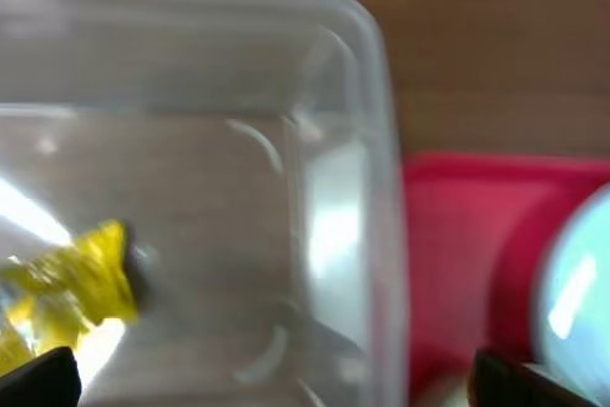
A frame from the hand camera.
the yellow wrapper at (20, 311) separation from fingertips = 16.6 centimeters
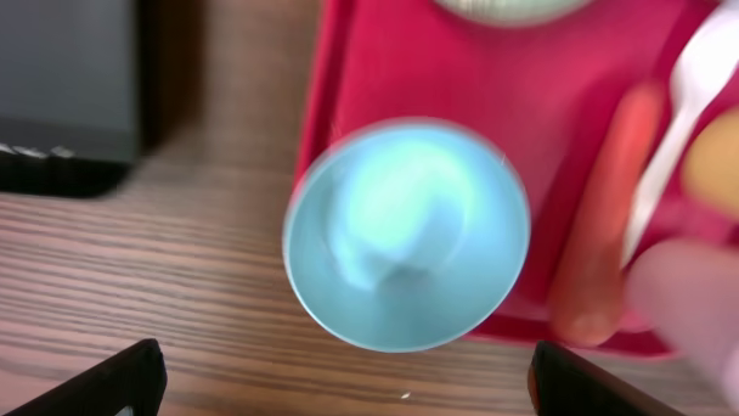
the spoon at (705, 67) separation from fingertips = 25.1 centimeters
